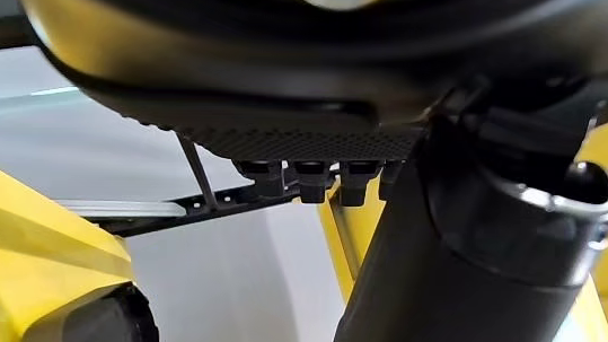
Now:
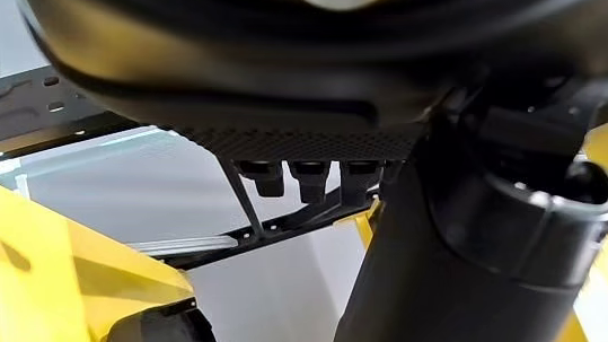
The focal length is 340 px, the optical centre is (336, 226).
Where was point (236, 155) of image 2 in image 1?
on the gripper
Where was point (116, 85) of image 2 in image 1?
on the gripper
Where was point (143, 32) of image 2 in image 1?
on the gripper
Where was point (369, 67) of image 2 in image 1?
on the gripper
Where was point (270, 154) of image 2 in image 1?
on the gripper
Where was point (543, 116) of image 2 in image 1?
on the gripper
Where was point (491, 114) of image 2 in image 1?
on the gripper
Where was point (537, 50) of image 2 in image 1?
on the gripper
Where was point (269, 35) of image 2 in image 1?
on the gripper
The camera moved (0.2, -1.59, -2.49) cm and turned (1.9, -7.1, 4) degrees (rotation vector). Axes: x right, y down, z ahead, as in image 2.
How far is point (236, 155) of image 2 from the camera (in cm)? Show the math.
Match in image 1: it moves with the camera, so can't triangulate
Estimated depth ≈ 7.7 cm
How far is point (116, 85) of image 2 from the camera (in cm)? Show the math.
Match in image 1: it moves with the camera, so can't triangulate
Estimated depth ≈ 5.3 cm
